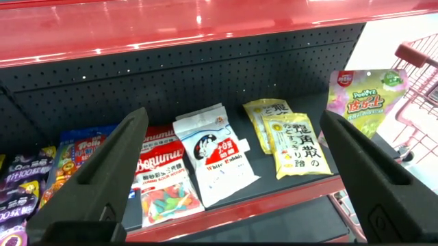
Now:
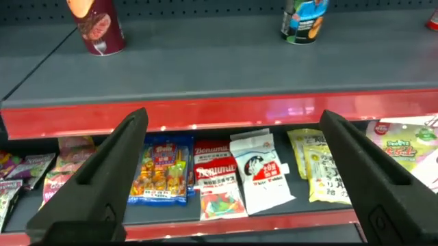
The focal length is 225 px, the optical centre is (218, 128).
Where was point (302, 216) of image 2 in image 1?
[271, 198]
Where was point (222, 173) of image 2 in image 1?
[166, 161]
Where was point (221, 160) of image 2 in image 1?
[164, 147]
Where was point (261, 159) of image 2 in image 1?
[213, 138]
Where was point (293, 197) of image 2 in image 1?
[258, 177]
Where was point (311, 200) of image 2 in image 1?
[278, 177]
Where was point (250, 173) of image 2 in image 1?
[201, 156]
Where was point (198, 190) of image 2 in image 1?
[138, 189]
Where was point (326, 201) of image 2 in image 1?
[296, 175]
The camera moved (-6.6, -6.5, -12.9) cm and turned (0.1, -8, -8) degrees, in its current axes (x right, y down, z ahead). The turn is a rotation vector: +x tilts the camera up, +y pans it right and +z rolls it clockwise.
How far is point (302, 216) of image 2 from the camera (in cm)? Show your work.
Match in image 1: (271, 198)
Lens distortion: small
Without the rotation = (271, 198) rotated by (-0.1, 8, 8) degrees = (294, 211)
Parallax in x = 294 - 302 = -8 px, too small to triangulate
Estimated depth ≈ 60.9 cm
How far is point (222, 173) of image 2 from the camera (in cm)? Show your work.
Match in image 1: (166, 161)
Lens distortion: small
Without the rotation = (166, 161) rotated by (-0.1, 8, 8) degrees = (194, 155)
Parallax in x = 194 - 222 = -28 px
Pixels from centre = 194 - 218 = -24 px
Depth = (focal length · move right - pixels from centre · move ahead) / parallax = (225 · (-6.6) - (-24) · (-12.9)) / (-28) = (-1485 - 309.6) / (-28) = -1794.6 / (-28) = 64.1 cm
